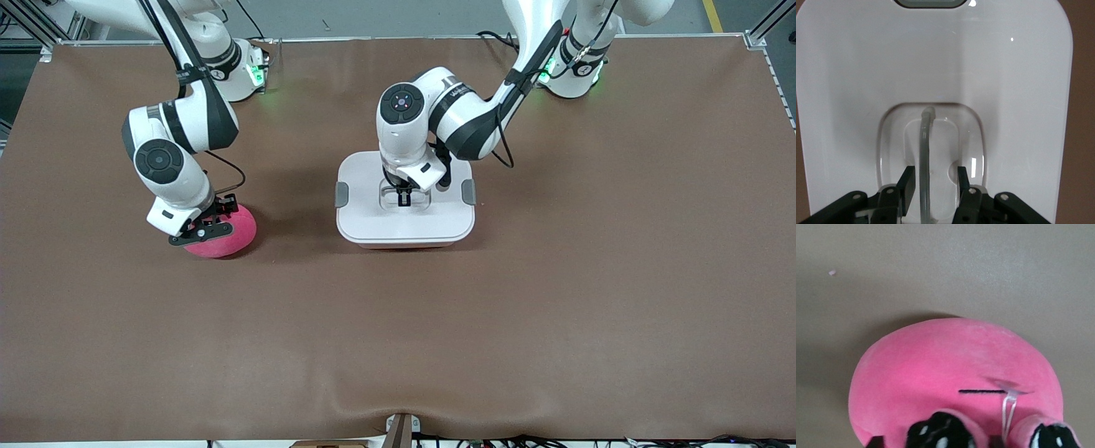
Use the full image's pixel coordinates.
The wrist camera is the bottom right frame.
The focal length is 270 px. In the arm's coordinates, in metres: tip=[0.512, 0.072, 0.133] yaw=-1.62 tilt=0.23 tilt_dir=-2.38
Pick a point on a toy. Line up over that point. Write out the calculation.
Toy: at (946, 376)
Going straight down, the gripper lands at: (937, 447)
Offset right in the image: about 0.009 m
Offset up in the image: about 0.038 m
Image right, in the arm's axes = (cos(yaw), sin(yaw)) = (cos(-1.62), sin(-1.62)) = (-0.049, -0.999)
Image up, in the arm's axes = (-sin(yaw), cos(yaw)) = (0.999, -0.049)
Move = offset right * image right + offset up * image up = 0.009 * (-0.049, -0.999) + 0.038 * (0.999, -0.049) = (0.038, -0.011) m
Target = tip + move = (0.512, 0.072) + (0.038, -0.011) = (0.550, 0.061) m
Length of the move = sqrt(0.038^2 + (-0.011)^2) = 0.040 m
Already lined up (within 0.02 m)? 0.040 >= 0.02, so no
